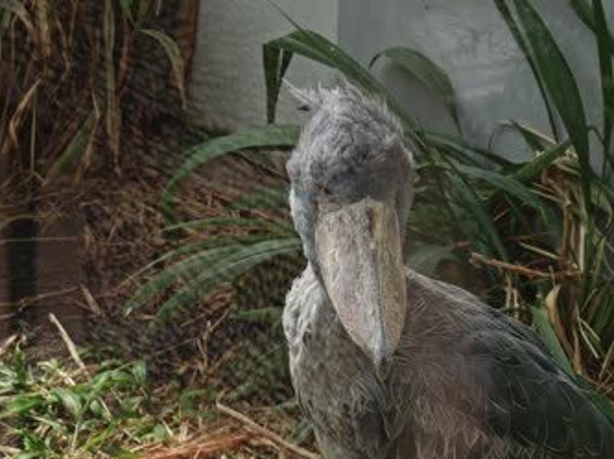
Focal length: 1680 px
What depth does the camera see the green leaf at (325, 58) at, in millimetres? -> Estimated at 1998 mm.
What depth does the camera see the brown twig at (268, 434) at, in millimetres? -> Estimated at 2127 mm.
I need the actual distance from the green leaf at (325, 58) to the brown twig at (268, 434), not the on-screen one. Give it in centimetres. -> About 48.6 cm.
